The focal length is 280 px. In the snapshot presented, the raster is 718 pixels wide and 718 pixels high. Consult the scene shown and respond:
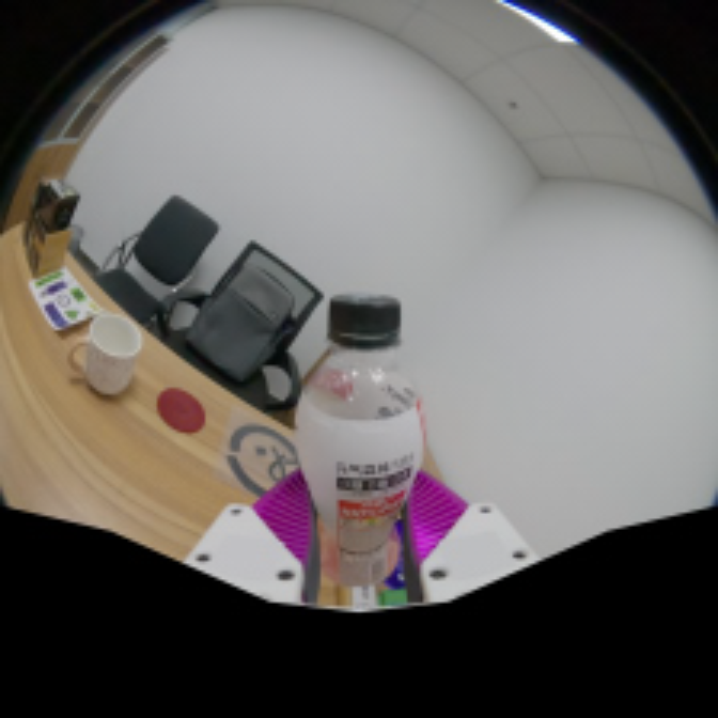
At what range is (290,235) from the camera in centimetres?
138.2

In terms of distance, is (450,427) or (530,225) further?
(530,225)

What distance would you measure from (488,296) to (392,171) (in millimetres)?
873

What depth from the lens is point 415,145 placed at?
49.29 inches

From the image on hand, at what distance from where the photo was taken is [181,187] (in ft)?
3.66

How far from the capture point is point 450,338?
1410mm

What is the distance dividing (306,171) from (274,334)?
93.1 cm

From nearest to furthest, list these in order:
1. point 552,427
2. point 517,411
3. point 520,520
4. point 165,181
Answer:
1. point 520,520
2. point 552,427
3. point 517,411
4. point 165,181

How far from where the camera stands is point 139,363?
36.6 cm

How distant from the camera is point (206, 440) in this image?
37.7 cm

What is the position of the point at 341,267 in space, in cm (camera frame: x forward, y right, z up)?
(150.4, -10.1, 50.3)

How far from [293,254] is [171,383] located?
3.916 ft

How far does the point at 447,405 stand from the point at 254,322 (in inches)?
34.03

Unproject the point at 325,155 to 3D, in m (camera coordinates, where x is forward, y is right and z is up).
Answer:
(1.217, -0.185, 1.098)

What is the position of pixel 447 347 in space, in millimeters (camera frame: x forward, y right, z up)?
(1391, 449, 53)

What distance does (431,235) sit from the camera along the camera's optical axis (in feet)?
4.92

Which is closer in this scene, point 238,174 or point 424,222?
point 238,174

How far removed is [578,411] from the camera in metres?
0.66

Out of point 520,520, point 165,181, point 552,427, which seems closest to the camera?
point 520,520

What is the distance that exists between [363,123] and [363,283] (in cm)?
98.6

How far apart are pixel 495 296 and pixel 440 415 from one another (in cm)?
66.4

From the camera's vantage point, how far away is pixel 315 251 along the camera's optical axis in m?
1.44

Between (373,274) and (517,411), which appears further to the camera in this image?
(373,274)
